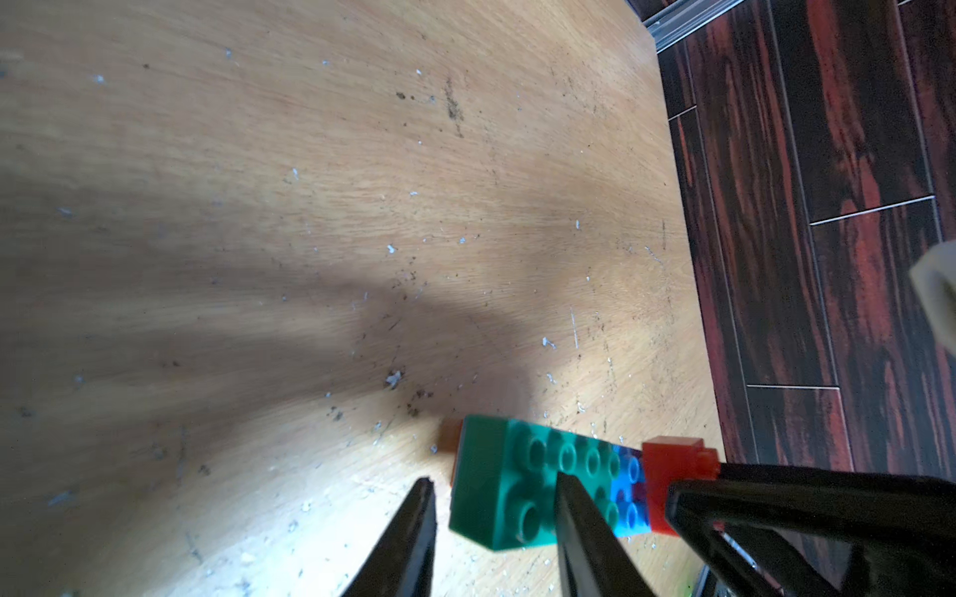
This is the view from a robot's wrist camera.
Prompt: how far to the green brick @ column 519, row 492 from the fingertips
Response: Roughly 8 millimetres.

